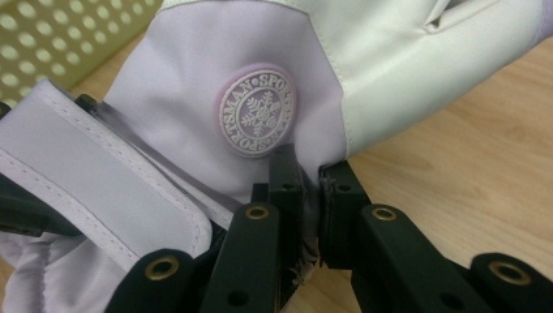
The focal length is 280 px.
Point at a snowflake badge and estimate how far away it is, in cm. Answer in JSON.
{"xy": [258, 99], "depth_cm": 8.8}
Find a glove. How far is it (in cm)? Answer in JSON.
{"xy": [251, 76], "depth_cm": 8.3}
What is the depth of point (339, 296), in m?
0.17
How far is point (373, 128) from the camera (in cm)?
8.8
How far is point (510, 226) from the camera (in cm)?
17.6
